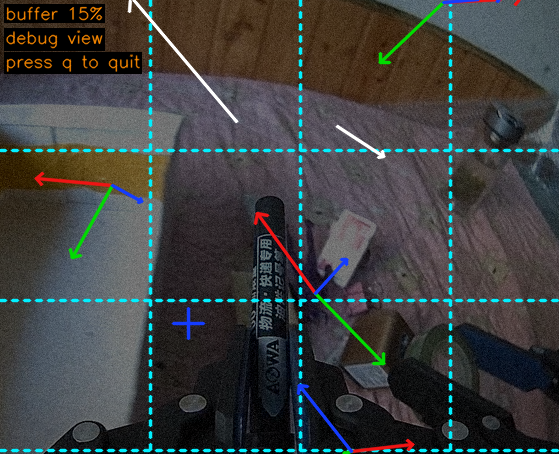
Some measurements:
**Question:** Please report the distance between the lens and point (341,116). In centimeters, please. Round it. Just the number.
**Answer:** 63

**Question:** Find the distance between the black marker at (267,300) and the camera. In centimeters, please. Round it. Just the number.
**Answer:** 13

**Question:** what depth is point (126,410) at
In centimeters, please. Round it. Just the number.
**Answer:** 22

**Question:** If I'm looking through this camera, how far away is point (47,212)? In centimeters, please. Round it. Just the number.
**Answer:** 32

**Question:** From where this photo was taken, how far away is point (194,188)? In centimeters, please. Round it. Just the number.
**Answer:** 40

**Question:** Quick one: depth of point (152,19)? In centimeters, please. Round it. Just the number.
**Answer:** 53

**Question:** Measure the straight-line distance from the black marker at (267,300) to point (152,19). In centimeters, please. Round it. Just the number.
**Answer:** 61

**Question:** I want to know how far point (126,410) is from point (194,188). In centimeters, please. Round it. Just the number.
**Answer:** 26

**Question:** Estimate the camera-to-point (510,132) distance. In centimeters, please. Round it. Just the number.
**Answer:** 41

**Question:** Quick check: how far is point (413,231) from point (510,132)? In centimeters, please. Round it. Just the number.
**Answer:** 21

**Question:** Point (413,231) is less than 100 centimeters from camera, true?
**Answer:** yes

